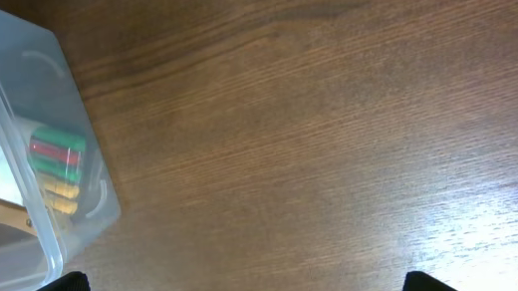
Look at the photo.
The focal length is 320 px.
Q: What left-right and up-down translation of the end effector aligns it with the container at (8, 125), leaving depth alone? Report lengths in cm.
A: 12.8 left / 2.1 up
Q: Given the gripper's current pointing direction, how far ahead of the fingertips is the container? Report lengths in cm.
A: 9.7
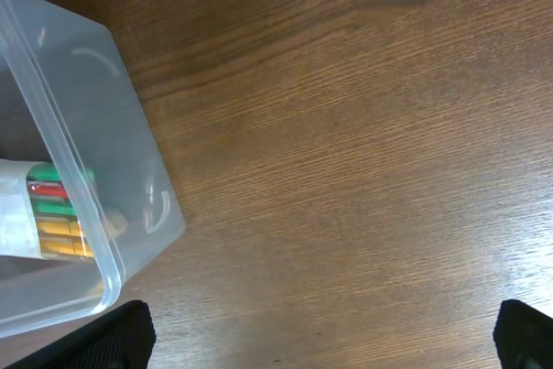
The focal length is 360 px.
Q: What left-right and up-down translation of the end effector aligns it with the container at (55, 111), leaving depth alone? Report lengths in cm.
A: 13.1 left / 3.3 up
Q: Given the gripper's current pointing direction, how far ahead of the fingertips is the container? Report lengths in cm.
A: 10.3
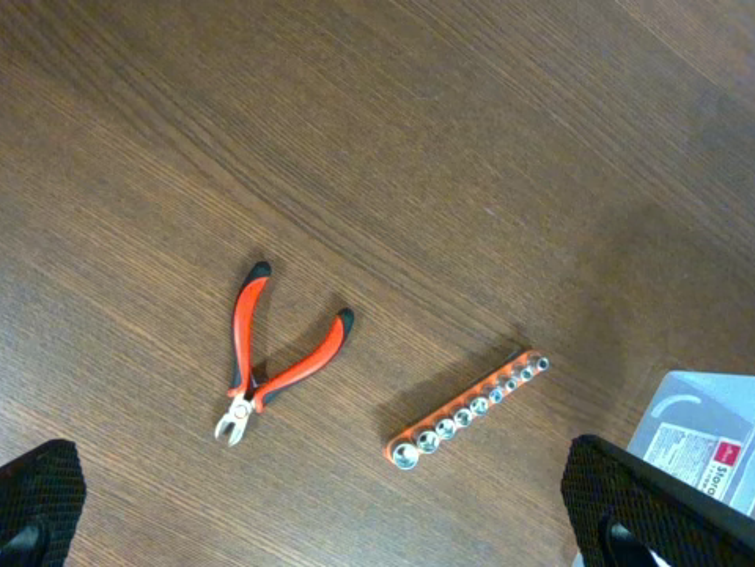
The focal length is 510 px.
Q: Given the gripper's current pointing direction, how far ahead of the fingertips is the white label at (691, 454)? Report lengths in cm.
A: 15.7
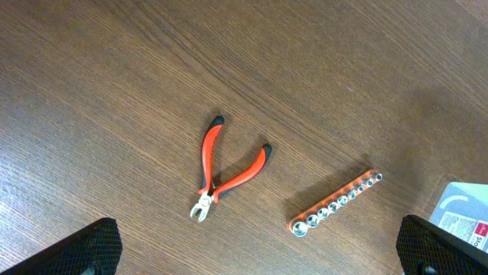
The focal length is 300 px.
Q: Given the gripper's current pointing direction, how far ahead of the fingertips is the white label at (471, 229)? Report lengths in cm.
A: 15.1
